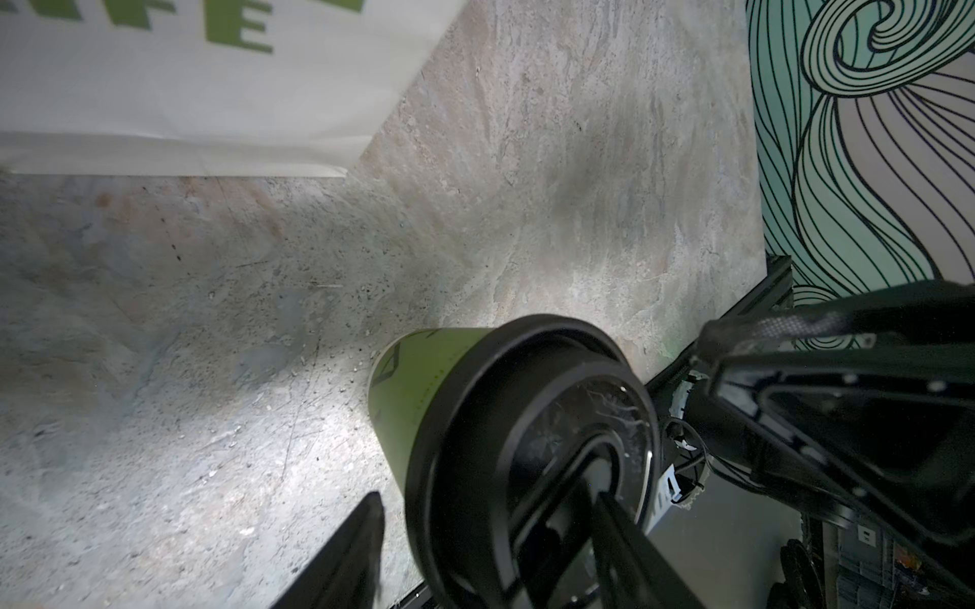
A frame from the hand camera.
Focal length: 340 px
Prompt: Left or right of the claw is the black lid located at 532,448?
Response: Right

